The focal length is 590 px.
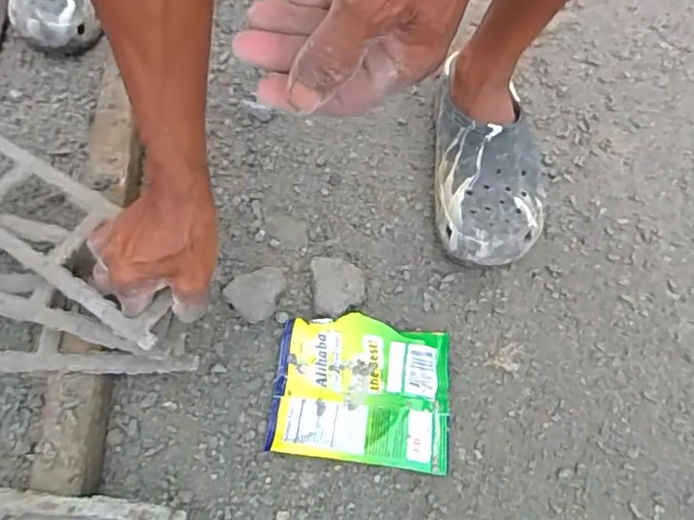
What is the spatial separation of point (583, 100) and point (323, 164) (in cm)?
32.3

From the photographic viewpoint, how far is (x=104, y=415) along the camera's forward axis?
0.531m

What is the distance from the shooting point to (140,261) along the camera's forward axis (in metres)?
0.426

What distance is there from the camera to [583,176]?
2.174ft

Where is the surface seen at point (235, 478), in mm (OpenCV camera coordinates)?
(-100, 195, 526)

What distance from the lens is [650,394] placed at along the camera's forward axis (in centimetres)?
56.5

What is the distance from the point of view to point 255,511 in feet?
1.687

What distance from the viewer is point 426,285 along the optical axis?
0.603m

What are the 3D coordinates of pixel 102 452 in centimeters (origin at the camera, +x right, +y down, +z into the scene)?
(-21.9, 17.2, 52.5)

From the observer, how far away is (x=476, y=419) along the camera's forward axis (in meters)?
0.553

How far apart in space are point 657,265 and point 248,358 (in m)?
0.433

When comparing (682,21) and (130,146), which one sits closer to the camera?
(130,146)

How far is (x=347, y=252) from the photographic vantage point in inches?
24.30

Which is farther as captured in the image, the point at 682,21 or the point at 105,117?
the point at 682,21

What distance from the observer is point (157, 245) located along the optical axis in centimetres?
42.3

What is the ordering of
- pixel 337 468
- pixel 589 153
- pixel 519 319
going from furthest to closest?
pixel 589 153
pixel 519 319
pixel 337 468

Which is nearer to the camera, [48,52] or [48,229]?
[48,229]

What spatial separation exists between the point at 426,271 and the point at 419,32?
375mm

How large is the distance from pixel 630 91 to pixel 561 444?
0.434 m

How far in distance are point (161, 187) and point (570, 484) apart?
434 millimetres

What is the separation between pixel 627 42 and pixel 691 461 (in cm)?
50.6

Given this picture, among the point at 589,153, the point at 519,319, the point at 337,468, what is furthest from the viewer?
the point at 589,153

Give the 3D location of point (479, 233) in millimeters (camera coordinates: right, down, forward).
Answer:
(129, -26, 573)
